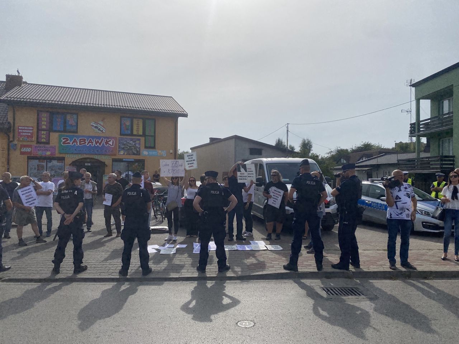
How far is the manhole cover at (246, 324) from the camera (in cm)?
398.4
